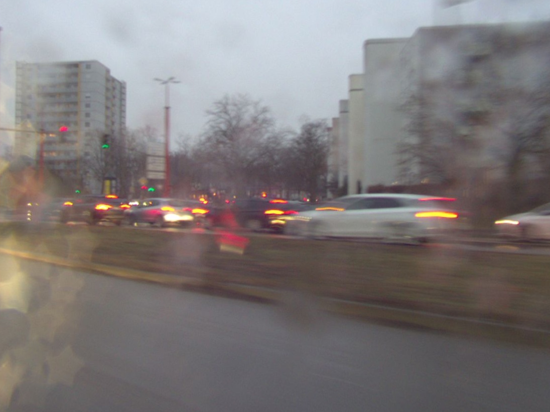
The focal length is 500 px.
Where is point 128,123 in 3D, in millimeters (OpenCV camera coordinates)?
(-12535, -6859, 41354)

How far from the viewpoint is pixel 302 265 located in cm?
1052

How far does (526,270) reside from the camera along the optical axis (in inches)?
392

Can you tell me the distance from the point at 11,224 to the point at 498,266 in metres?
21.6

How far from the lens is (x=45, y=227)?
21815 mm

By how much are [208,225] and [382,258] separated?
12.5 m

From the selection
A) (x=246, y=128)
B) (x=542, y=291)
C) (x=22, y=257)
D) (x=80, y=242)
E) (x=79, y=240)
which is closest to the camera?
(x=542, y=291)

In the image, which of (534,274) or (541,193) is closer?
(534,274)

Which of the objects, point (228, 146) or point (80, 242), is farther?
point (228, 146)

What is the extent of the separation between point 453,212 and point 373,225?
3380 mm

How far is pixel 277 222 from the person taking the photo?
2107 cm

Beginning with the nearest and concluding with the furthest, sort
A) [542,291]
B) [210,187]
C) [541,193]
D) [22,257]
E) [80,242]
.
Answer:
[542,291] → [22,257] → [80,242] → [541,193] → [210,187]

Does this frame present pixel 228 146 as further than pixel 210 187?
Yes

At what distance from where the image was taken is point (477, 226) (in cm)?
1456

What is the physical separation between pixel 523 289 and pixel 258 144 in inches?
2376

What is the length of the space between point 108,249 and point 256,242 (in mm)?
4222

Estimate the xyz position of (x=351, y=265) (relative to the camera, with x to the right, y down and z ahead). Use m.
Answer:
(1.54, 1.19, 10.62)

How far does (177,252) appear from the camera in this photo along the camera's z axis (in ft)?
40.6

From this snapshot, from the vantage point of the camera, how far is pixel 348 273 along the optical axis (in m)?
9.57

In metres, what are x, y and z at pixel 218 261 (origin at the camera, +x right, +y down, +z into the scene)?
(-1.22, 1.15, 10.56)

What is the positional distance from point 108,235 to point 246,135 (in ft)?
166

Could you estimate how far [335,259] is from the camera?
37.8 feet

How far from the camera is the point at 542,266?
10243 mm
